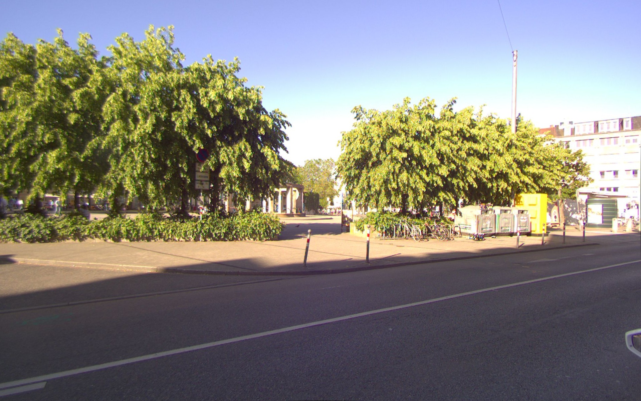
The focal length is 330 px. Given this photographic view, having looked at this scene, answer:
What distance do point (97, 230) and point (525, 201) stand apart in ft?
72.8

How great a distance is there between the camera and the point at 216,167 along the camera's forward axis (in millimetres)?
14705

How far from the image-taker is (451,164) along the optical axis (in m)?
16.7

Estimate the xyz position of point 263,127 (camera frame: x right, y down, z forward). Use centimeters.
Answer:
(-256, -316, 1426)

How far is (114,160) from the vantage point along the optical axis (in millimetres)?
12760

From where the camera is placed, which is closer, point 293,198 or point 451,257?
point 451,257

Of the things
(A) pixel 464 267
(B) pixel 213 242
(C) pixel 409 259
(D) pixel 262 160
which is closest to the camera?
(A) pixel 464 267

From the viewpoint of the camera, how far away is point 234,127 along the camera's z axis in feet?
44.0

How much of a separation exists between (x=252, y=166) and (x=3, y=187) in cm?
1080

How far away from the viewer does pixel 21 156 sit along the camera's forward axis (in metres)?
11.5

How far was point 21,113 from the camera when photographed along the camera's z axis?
33.3 ft

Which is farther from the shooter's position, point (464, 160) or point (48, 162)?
point (464, 160)

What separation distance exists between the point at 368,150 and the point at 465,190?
6.59 meters

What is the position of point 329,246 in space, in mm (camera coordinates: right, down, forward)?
(238, 1552, 12244)

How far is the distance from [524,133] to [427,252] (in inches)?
598

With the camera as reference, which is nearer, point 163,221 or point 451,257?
point 451,257

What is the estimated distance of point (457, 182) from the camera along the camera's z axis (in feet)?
58.2

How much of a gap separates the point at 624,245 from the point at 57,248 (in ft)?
70.6

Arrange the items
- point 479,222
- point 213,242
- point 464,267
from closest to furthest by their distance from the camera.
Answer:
1. point 464,267
2. point 213,242
3. point 479,222

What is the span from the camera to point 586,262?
9.53 metres

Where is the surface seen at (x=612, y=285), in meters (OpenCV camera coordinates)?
(5.66, 1.54, 6.43)

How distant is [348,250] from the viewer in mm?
11380

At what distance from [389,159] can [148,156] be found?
10199 mm
